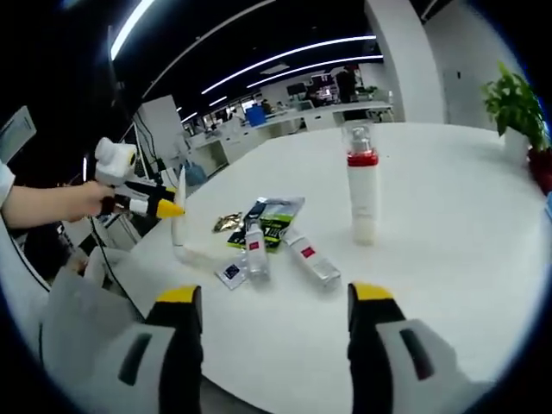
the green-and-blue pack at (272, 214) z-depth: 37 centimetres.
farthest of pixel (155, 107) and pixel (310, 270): Pixel (155, 107).
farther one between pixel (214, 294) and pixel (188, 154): Pixel (188, 154).
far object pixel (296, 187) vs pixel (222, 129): Pixel (222, 129).
